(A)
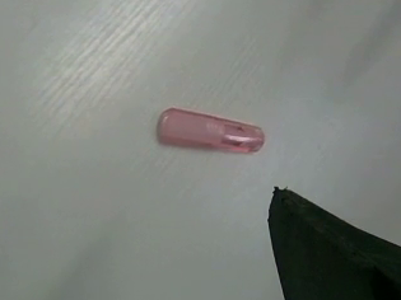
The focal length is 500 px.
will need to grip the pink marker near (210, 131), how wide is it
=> 2.6 centimetres
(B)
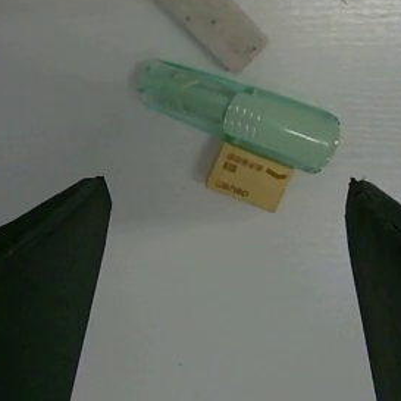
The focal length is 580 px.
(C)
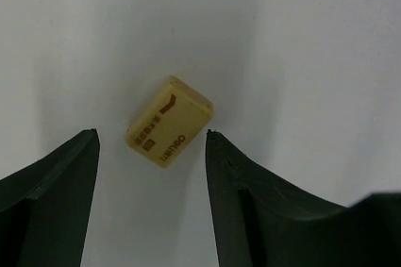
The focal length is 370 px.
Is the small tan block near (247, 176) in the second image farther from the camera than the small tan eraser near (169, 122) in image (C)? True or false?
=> true
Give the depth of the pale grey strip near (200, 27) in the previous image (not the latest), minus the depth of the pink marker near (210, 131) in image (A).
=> -15.9 centimetres
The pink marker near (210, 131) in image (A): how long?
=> 8.8 centimetres
